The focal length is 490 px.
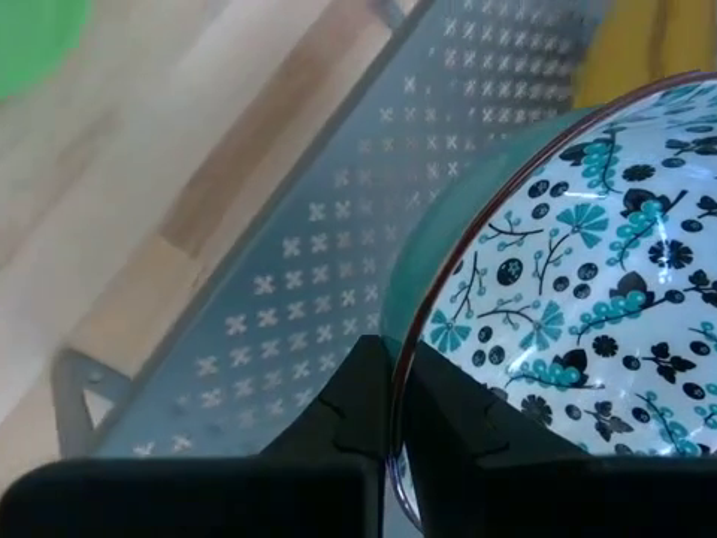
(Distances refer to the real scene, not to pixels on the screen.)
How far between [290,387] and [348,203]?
2.77 inches

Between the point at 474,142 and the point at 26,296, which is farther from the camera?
the point at 26,296

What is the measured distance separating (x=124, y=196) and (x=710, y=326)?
26.6cm

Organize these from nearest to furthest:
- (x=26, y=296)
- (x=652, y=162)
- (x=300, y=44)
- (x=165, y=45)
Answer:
(x=652, y=162)
(x=26, y=296)
(x=165, y=45)
(x=300, y=44)

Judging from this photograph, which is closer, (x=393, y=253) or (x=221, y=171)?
(x=393, y=253)

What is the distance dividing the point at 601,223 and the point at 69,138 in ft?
0.80

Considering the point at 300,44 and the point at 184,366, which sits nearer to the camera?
the point at 184,366

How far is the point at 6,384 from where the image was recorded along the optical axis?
9.36 inches

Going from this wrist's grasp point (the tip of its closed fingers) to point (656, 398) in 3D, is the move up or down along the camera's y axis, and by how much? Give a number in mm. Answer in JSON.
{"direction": "down", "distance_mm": 22}

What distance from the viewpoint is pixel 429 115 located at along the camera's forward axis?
19.3 centimetres

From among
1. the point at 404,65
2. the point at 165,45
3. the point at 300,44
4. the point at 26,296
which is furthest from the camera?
the point at 300,44

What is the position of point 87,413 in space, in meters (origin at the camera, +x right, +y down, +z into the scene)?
(-0.150, 0.079, 0.260)

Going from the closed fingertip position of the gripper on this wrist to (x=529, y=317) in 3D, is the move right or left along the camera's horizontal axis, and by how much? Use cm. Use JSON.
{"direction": "right", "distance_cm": 4.8}

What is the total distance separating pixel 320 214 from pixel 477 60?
96 millimetres

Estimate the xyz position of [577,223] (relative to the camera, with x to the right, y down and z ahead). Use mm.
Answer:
(67, -14, 149)

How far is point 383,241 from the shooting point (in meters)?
0.19

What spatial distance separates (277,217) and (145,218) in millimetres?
137

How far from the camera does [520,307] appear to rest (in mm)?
155

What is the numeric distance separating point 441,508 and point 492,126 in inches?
7.03

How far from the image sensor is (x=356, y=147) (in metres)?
0.18

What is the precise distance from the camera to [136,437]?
0.15 meters

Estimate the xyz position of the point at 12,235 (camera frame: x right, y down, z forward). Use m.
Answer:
(-0.170, -0.017, 0.232)

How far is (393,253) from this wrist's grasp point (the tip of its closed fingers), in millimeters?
88

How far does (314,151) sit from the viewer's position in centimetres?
17.2

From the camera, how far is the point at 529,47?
0.22m

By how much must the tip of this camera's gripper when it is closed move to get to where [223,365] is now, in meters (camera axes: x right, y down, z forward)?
(-0.053, 0.012, 0.050)

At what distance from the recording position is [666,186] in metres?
0.14
